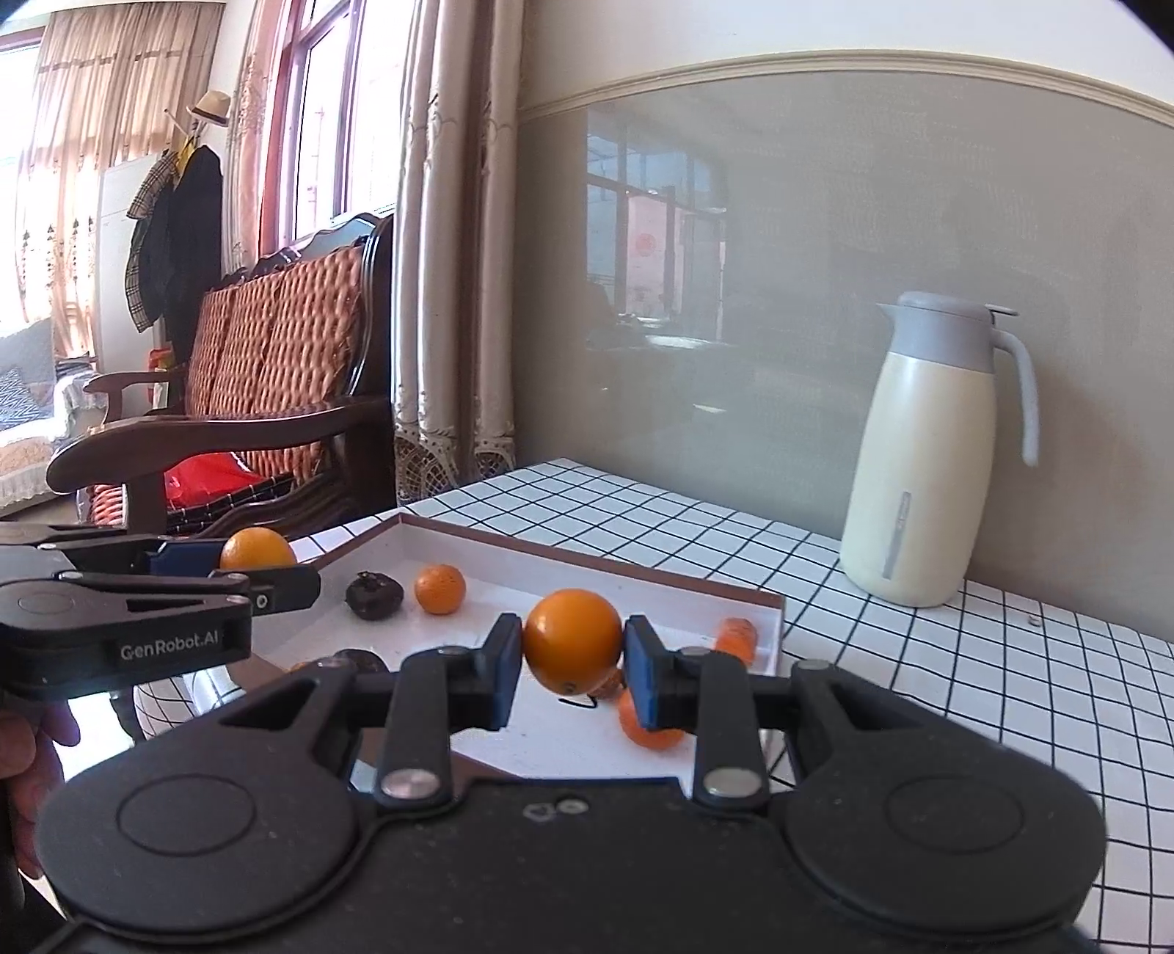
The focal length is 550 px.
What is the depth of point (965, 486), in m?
0.375
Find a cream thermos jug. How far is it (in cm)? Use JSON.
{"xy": [927, 448], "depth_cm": 38.1}
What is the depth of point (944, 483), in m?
0.379
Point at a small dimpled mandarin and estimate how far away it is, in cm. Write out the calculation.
Location: (438, 584)
Endpoints: (439, 564), (439, 614)
Apparent span = 614 - 564 = 50 px
Real span ≈ 3.7 cm
Distance = focal length × real span / apparent span = 550 × 3.7 / 50 = 40.7 cm
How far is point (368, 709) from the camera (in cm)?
8.4
